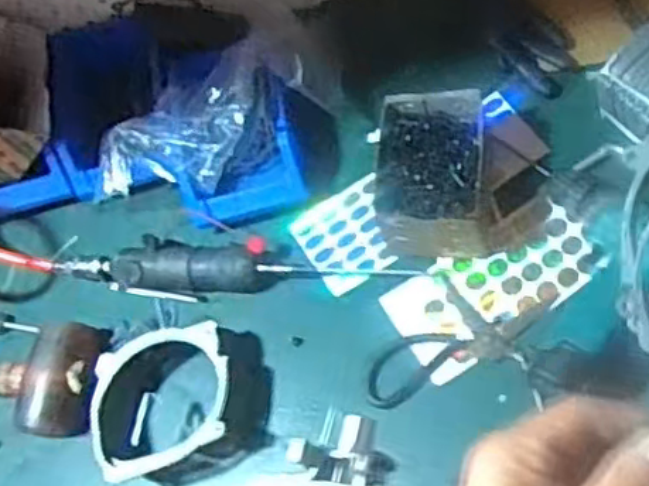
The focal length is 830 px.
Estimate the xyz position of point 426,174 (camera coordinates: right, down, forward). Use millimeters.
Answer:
(100, -66, 789)

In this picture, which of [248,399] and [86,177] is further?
[86,177]

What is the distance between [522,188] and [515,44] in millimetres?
180

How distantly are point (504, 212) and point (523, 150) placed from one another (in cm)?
7.2

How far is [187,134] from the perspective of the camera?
0.86m

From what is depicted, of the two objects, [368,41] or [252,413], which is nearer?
[252,413]

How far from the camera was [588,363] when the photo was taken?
68.8 cm

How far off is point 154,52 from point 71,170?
0.15m

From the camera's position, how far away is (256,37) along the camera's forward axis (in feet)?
2.81

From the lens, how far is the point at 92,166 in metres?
0.92

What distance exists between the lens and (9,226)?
99.4 cm

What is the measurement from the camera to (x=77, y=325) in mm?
858

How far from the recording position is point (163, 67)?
92.9 cm

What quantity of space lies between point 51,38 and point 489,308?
1.806ft

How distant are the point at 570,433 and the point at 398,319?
0.46m

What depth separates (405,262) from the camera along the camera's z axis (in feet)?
2.79

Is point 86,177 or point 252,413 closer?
point 252,413

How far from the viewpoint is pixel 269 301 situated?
85.4cm

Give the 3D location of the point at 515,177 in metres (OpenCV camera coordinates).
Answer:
(0.199, -0.068, 0.838)

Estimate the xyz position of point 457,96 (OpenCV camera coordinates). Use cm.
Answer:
(13.5, -14.7, 81.6)

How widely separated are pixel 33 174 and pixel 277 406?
361 mm
